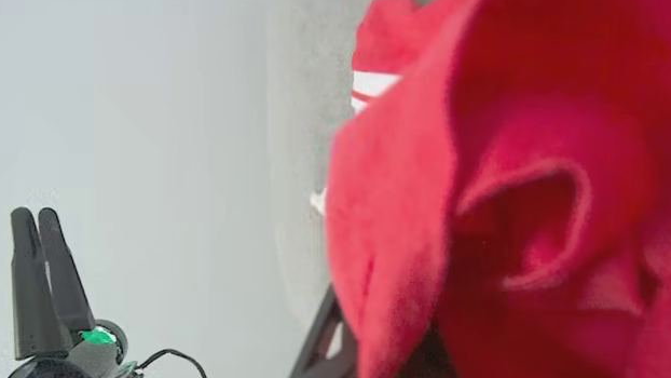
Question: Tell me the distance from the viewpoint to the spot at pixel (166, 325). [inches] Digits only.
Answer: 36.5

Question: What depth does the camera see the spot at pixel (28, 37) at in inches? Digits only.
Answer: 35.3

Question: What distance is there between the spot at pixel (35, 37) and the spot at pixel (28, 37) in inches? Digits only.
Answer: 0.4

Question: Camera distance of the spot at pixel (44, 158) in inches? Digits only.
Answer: 35.1

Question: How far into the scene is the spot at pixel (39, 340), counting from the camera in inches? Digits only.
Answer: 12.3

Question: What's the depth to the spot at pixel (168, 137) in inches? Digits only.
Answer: 37.7

